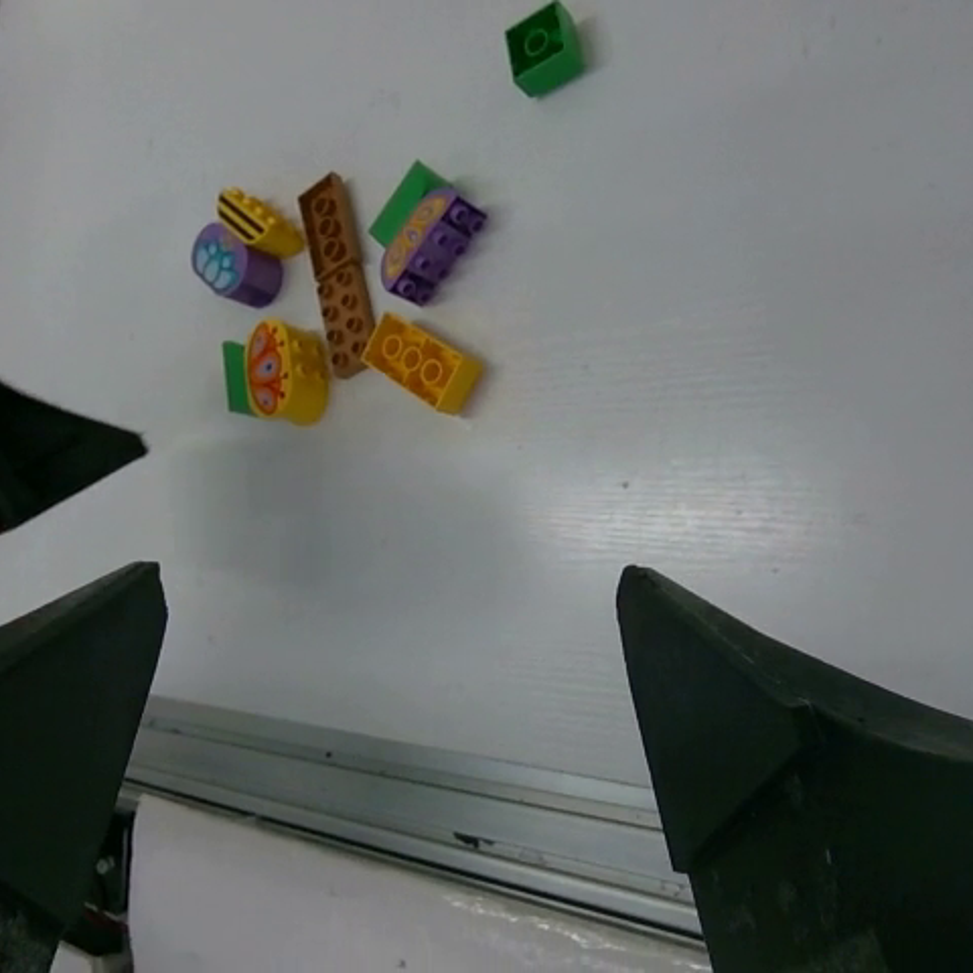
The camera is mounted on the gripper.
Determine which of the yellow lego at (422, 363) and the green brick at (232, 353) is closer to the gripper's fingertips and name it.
the yellow lego

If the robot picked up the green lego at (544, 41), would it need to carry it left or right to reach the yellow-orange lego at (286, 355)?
left

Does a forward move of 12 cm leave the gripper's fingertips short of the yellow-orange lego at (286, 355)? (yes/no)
yes

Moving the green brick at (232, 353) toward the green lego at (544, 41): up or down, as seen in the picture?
up

